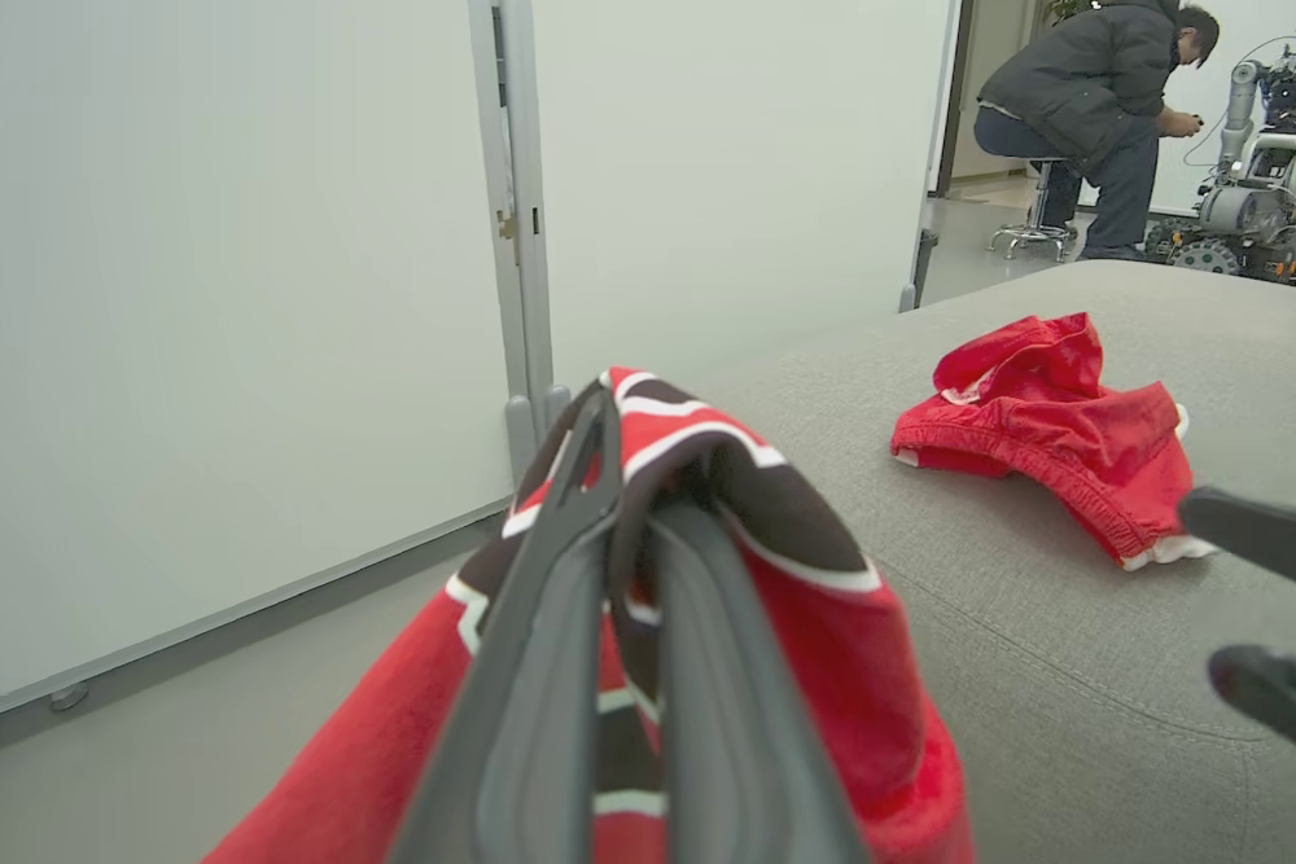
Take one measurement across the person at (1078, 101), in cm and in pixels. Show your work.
Real size ≈ 61.8 cm
Edges: (1000, 67), (1160, 137)
Size in pixels = √((1160 - 1000)² + (137 - 67)²) = 175 px
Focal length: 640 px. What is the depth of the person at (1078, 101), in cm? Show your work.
Distance = focal length × real size / size in pixels = 640 × 61.8 / 175 = 226.0 cm
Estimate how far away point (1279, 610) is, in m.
0.344
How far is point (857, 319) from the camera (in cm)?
136.4
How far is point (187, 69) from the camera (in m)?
0.583
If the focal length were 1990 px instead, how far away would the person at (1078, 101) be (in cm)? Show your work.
Distance = focal length × real size / size in pixels = 1990 × 61.8 / 175 = 702.8 cm
